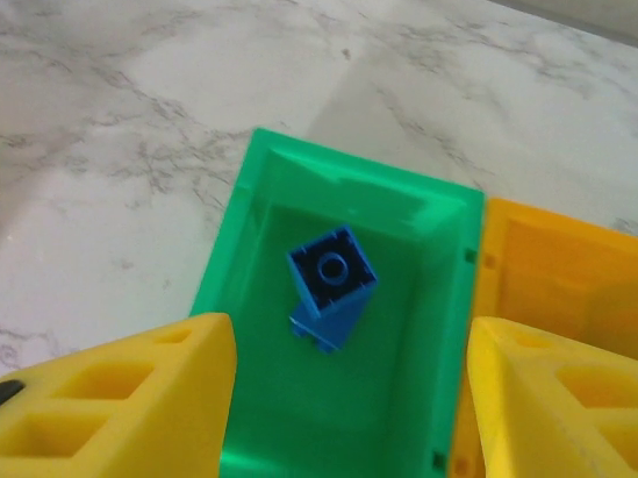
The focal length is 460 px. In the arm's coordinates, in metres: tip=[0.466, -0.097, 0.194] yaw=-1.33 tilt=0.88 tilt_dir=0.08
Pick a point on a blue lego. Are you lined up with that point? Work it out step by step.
Blue lego: pixel (332, 273)
Where the gripper would land if lowered straight down: (294, 351)
Offset right in the image ≈ 0.011 m
Offset up in the image ≈ 0.034 m
Image right, in the arm's axes = (cos(yaw), sin(yaw)) = (cos(-1.33), sin(-1.33)) = (0.238, -0.971)
Image up, in the arm's axes = (-sin(yaw), cos(yaw)) = (0.971, 0.238)
Move = offset right × image right + offset up × image up = 0.011 × (0.238, -0.971) + 0.034 × (0.971, 0.238) = (0.036, -0.003) m
Goal = tip + move = (0.466, -0.097) + (0.036, -0.003) = (0.502, -0.100) m
Length of the move = √(0.036² + (-0.003)²) = 0.036 m
Lined up (within 0.02 m)? 0.036 ≥ 0.02, so no
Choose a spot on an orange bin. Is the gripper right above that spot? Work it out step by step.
Orange bin: pixel (617, 292)
Where the gripper would land if lowered straight down: (294, 351)
Offset right in the image ≈ 0.191 m
Offset up in the image ≈ 0.035 m
Image right, in the arm's axes = (cos(yaw), sin(yaw)) = (cos(-1.33), sin(-1.33)) = (0.238, -0.971)
Image up, in the arm's axes = (-sin(yaw), cos(yaw)) = (0.971, 0.238)
Move = offset right × image right + offset up × image up = 0.191 × (0.238, -0.971) + 0.035 × (0.971, 0.238) = (0.079, -0.177) m
Goal = tip + move = (0.466, -0.097) + (0.079, -0.177) = (0.545, -0.274) m
Length of the move = √(0.079² + (-0.177)²) = 0.194 m
Lined up (within 0.02 m)? 0.194 ≥ 0.02, so no
